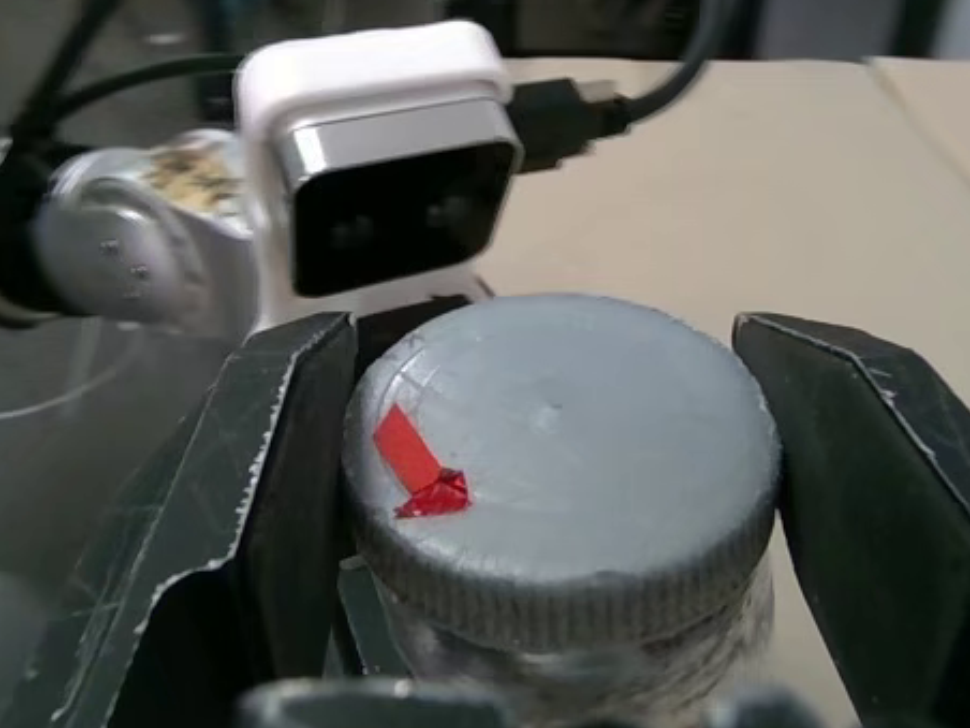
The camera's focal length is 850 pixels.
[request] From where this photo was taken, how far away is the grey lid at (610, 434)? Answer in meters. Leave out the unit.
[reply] 0.085
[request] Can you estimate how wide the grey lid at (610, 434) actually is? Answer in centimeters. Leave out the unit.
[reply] 4.2
